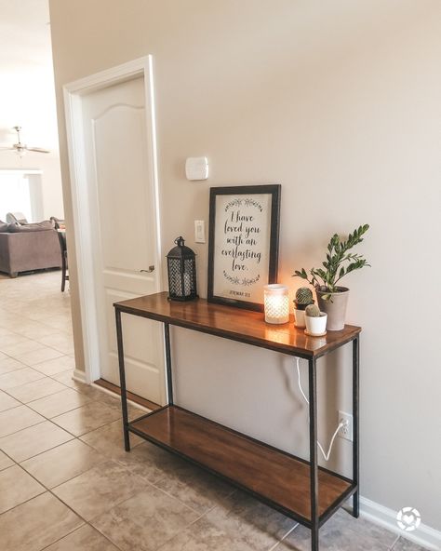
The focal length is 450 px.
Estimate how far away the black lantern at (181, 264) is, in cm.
233.8
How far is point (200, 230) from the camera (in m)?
2.35
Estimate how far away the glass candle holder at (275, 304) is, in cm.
183.7
